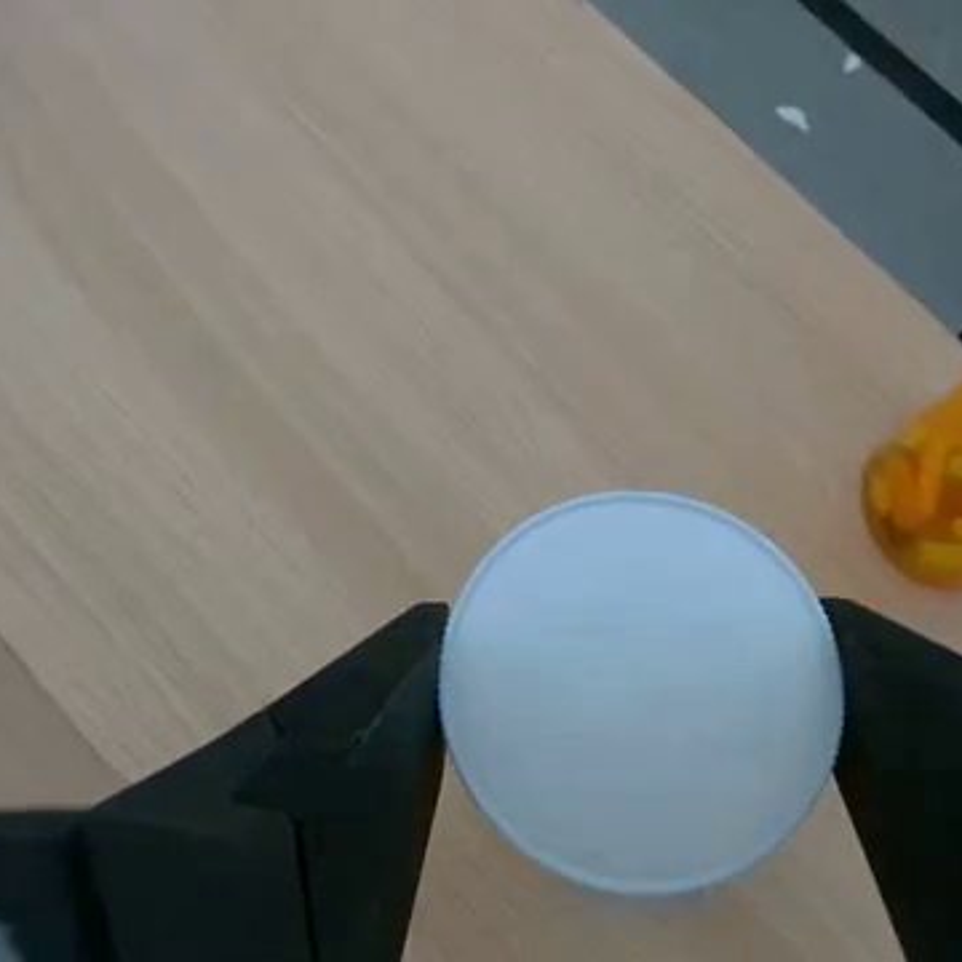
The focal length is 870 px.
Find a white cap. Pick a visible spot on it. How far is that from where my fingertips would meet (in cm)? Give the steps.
Where the fingertips would meet: pixel (627, 633), depth ≈ 10.9 cm
White cap: pixel (645, 682), depth ≈ 9.7 cm
Forward = object depth − fingertip depth = 9.7 − 10.9 = -1.2 cm
Right of the fingertips ≈ 0.1 cm
Down from the fingertips ≈ 0.4 cm
Total distance = √(forward² + right² + down²) = √((-1.2)² + 0.1² + 0.4²) = 1.3 cm
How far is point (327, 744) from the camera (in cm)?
6.8
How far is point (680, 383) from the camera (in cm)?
19.1
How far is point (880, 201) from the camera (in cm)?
135.7
